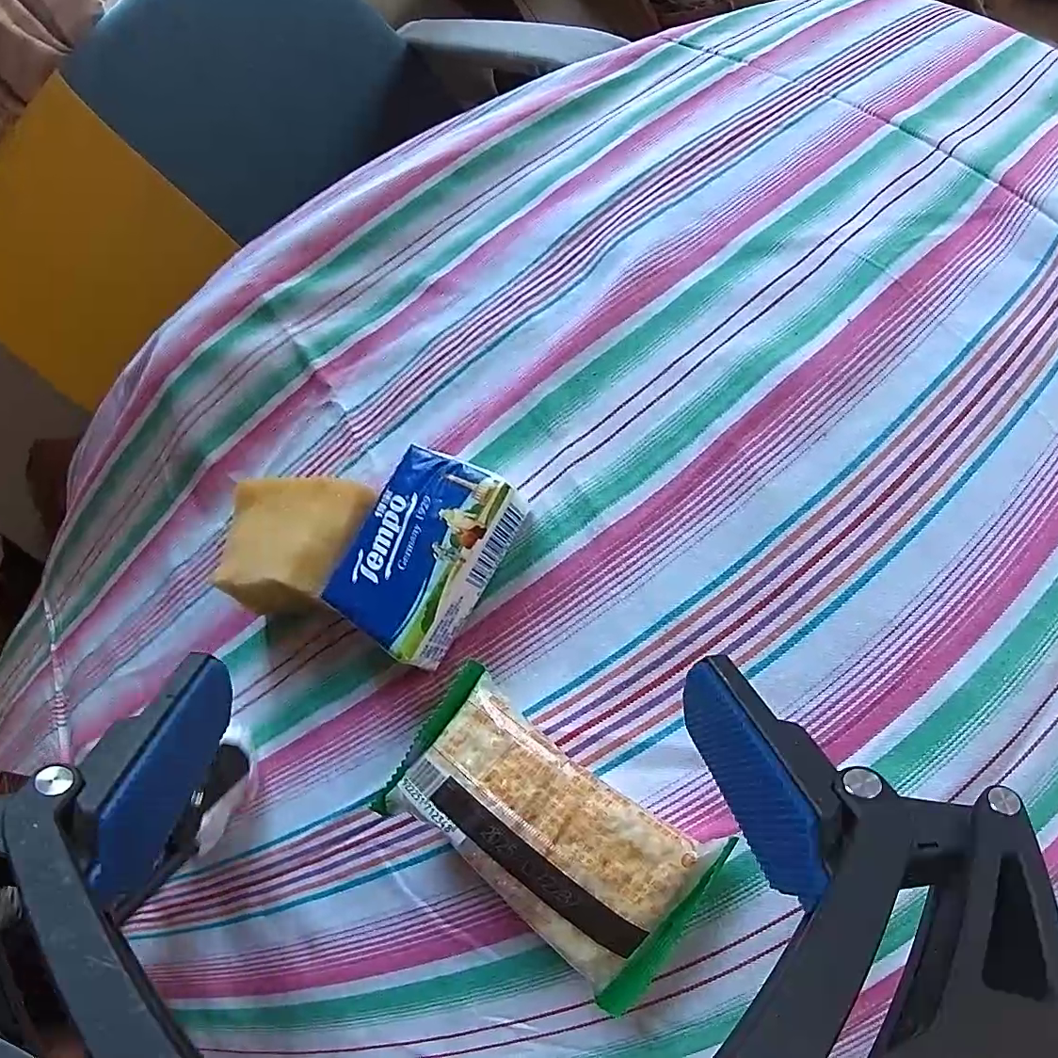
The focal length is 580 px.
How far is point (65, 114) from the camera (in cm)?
54.7
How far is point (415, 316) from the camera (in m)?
0.30
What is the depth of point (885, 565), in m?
0.14
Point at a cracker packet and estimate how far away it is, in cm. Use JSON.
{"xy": [555, 833], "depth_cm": 13.8}
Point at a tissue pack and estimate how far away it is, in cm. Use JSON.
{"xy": [428, 555], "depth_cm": 20.4}
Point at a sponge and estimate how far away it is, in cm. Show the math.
Position in the image: (287, 541)
Edges: (271, 614), (309, 477)
Size in pixels = √((309 − 271)² + (614 − 477)²) = 142 px
Actual size ≈ 6.4 cm
Distance = focal length × actual size / size in pixels = 580 × 6.4 / 142 = 26.1 cm
